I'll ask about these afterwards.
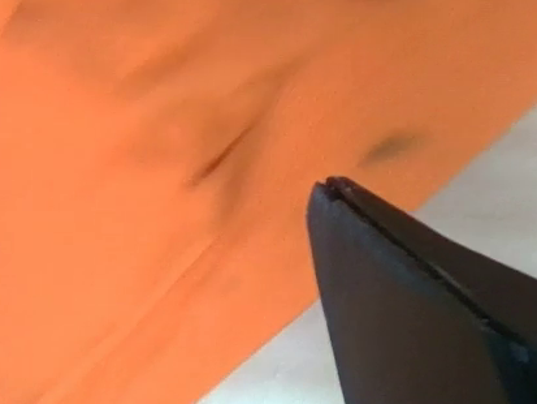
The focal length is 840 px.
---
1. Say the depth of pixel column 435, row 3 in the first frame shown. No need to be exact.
8 inches
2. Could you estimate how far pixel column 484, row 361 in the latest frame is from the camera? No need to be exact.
3 inches
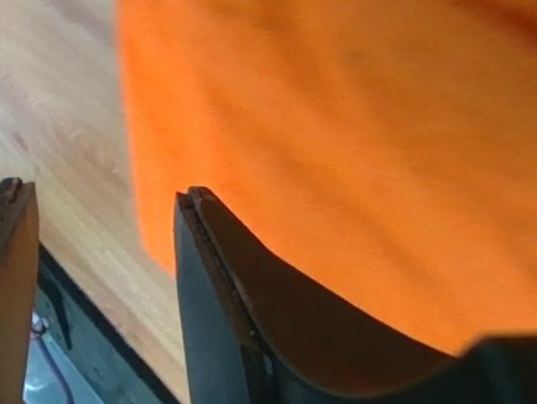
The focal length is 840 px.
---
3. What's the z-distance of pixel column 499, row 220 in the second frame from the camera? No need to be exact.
7 inches
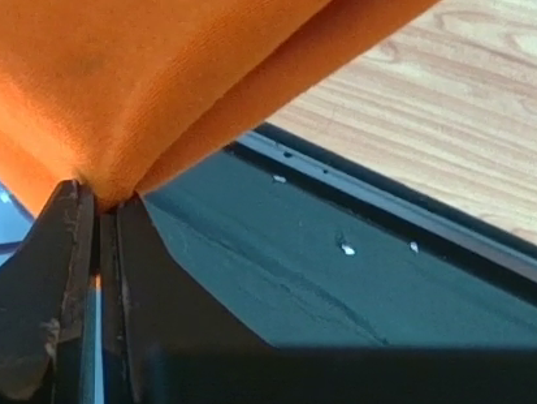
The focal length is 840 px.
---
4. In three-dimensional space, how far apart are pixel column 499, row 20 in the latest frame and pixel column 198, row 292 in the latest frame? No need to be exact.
8 inches
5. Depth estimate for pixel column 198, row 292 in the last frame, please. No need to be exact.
4 inches
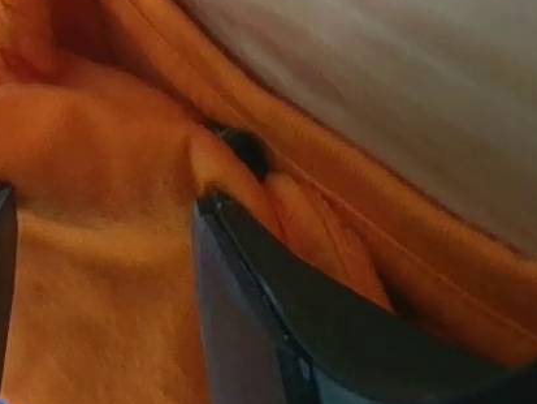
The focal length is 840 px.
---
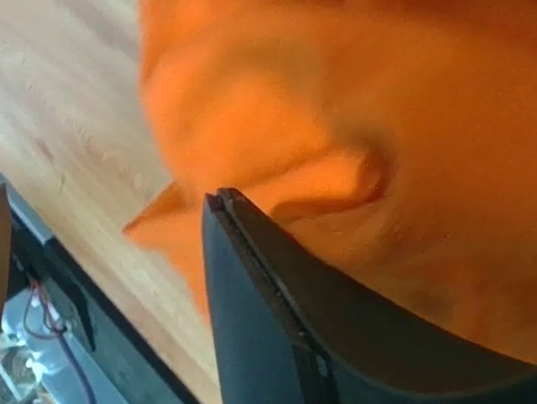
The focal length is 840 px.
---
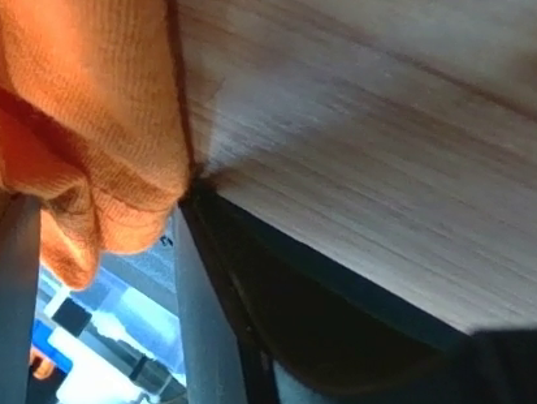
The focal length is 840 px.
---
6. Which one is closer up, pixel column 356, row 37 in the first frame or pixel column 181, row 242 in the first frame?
pixel column 356, row 37 in the first frame
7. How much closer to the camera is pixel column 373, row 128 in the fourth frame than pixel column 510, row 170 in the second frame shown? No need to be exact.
2 inches
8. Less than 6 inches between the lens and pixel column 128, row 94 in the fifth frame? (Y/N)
N
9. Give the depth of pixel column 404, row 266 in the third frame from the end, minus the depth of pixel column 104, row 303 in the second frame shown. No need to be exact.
-15 inches
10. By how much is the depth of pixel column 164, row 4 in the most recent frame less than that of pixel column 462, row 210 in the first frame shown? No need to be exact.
6 inches
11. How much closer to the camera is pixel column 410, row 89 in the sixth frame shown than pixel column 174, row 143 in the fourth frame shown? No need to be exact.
3 inches
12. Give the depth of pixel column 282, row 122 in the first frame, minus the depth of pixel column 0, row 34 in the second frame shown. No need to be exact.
-7 inches
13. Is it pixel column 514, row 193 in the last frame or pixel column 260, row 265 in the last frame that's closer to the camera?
pixel column 514, row 193 in the last frame
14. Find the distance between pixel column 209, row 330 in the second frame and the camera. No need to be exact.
3 inches
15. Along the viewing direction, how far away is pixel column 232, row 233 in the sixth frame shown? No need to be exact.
4 inches
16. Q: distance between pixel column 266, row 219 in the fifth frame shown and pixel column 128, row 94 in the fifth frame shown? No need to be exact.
8 inches
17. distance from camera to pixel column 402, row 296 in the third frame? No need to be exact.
15 inches
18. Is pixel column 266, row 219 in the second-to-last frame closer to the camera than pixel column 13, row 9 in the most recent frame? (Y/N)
N
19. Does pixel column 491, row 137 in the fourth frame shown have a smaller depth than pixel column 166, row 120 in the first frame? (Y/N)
Y
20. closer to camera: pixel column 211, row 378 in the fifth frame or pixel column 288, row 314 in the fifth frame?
pixel column 288, row 314 in the fifth frame
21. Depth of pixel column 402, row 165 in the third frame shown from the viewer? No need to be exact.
13 inches
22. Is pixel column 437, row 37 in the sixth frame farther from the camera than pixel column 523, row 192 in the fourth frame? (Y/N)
N
